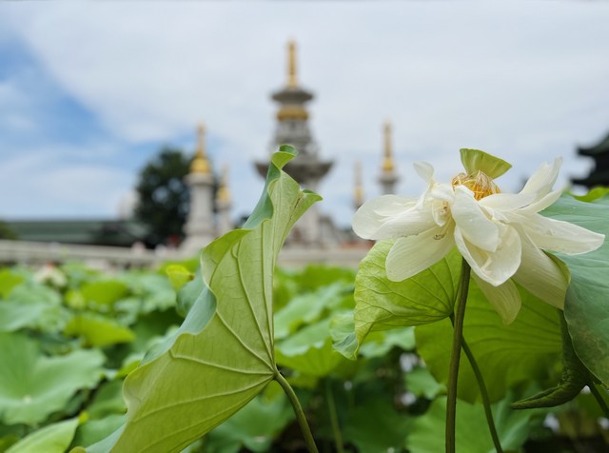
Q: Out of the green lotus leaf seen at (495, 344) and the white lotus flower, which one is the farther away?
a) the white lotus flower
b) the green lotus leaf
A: b)
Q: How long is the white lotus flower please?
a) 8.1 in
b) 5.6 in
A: a)
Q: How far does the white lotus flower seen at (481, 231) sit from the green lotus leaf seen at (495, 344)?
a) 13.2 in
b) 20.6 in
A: a)
